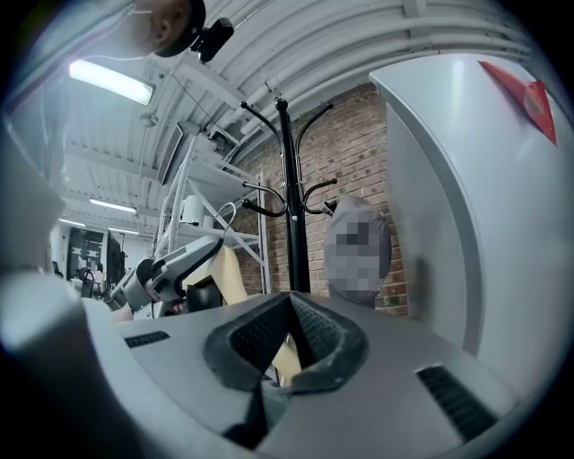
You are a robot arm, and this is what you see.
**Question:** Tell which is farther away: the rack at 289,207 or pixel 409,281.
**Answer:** pixel 409,281

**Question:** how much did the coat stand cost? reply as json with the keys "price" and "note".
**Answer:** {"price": null, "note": "can't tell the price from the photo"}

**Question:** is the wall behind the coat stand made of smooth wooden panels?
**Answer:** no, it's brick

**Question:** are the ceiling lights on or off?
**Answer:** the ceiling lights are on.

